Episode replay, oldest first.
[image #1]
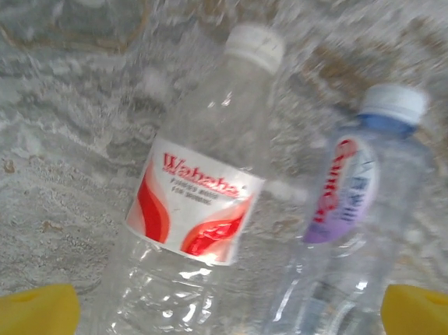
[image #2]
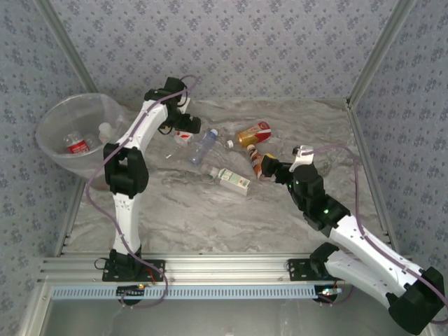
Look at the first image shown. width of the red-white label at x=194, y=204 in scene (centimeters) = 5.5
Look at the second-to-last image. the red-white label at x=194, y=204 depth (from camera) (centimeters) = 14.3
